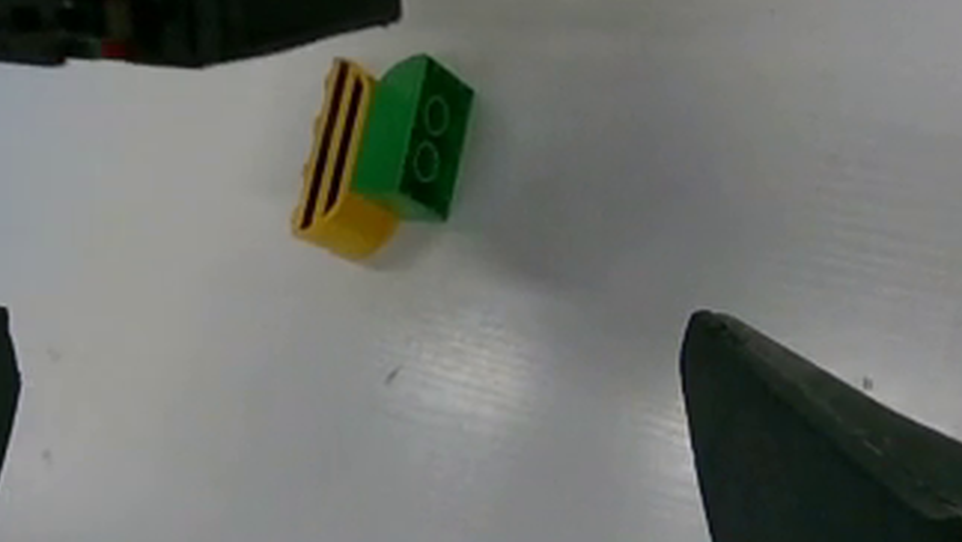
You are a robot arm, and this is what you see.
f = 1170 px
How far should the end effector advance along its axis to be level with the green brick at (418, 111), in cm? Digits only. 17.7
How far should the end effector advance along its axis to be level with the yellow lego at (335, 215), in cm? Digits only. 15.4
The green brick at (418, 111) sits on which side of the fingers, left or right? right
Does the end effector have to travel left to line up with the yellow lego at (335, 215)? yes
